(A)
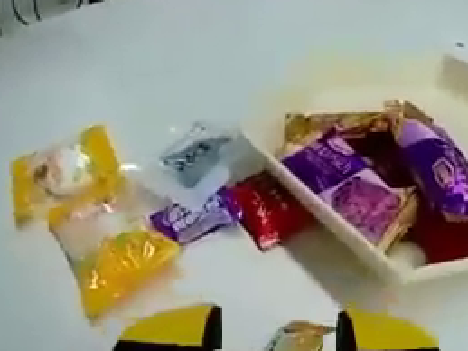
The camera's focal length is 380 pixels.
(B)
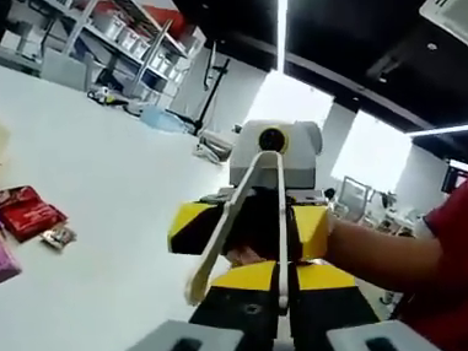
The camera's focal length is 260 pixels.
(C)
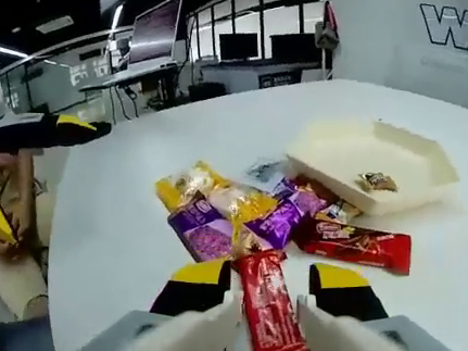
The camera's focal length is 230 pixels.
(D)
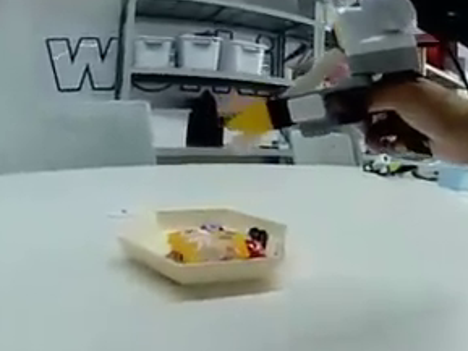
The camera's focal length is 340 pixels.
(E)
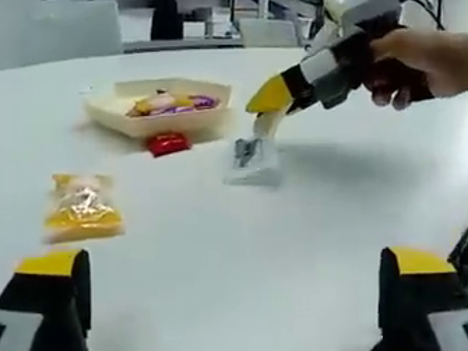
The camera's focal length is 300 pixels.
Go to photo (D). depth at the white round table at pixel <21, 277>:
12.7 inches.
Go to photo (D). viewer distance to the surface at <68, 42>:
94.0 inches.
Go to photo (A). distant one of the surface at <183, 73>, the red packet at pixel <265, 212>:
The surface at <183, 73>.
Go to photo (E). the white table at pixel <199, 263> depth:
6.9 inches.
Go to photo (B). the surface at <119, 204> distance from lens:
14.7 inches.
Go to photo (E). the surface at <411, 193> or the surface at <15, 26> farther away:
The surface at <15, 26>.
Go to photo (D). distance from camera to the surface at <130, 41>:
80.6 inches.
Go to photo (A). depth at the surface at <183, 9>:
19.0 inches.
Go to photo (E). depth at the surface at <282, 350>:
4.9 inches.
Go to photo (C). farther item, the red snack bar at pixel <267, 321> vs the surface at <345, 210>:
The surface at <345, 210>.
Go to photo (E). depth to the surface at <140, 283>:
6.2 inches.
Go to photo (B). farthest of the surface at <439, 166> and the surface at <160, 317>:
The surface at <439, 166>.
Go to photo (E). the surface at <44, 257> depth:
3.6 inches.
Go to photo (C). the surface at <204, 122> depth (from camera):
18.8 inches.
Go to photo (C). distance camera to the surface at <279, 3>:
125.0 inches.
